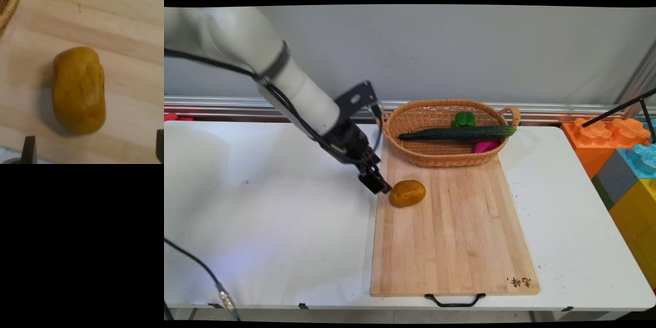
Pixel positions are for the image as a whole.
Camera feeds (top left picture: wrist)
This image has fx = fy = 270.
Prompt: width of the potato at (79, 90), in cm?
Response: 4.9 cm

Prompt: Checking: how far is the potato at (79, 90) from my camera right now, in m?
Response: 0.247 m

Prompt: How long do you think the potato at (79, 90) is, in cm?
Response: 8.5 cm

